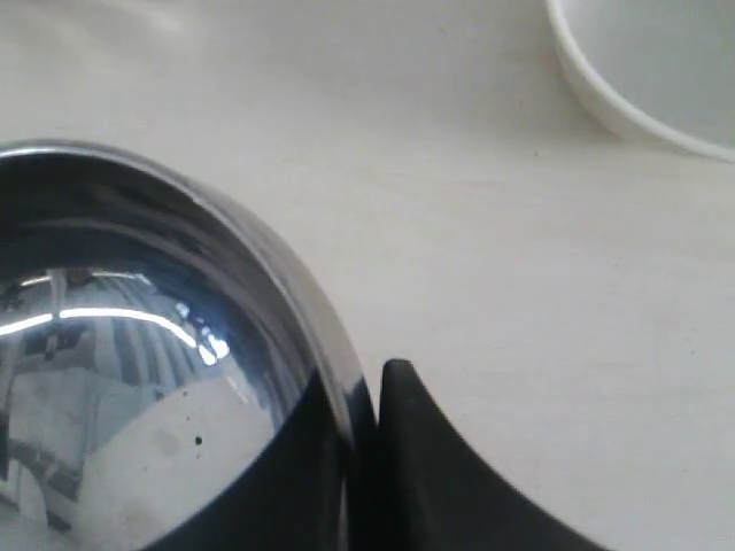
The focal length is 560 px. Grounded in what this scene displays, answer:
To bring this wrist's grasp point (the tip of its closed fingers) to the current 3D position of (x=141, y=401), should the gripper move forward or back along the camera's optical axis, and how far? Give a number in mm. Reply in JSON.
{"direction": "forward", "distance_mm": 31}

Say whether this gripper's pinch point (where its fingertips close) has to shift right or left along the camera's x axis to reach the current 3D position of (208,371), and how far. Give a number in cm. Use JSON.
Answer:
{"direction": "left", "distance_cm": 4.2}

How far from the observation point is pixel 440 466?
7.8 centimetres

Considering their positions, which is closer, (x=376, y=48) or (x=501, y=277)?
(x=501, y=277)

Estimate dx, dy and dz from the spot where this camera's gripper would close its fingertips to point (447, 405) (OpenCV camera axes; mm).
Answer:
(30, 23, 82)

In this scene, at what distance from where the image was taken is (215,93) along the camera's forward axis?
0.758 ft

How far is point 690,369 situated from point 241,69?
204 mm

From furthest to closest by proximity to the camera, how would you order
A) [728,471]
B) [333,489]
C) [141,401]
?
[728,471] → [141,401] → [333,489]

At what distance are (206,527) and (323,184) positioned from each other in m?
0.169

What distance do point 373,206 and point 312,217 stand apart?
0.024 metres

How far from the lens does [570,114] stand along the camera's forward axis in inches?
8.78

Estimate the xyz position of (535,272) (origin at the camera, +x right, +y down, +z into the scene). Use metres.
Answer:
(0.063, 0.008, 0.210)

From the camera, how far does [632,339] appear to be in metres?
0.204

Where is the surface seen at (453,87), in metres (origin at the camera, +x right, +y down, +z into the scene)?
(0.035, -0.066, 0.228)

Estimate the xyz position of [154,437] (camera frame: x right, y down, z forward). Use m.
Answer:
(-0.055, 0.049, 0.149)

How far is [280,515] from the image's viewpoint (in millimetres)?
65

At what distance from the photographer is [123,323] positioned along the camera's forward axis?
15.3 cm

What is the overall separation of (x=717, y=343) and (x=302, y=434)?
0.177 m

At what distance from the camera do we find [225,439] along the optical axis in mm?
153

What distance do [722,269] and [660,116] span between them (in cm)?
6.2

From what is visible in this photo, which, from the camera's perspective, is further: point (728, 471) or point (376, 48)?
point (376, 48)

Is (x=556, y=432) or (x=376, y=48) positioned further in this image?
(x=376, y=48)

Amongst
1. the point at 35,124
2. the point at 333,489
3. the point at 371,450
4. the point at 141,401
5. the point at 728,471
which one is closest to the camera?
the point at 333,489

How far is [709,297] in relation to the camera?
0.674 ft

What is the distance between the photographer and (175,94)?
0.759ft

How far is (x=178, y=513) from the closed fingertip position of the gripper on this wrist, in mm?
65
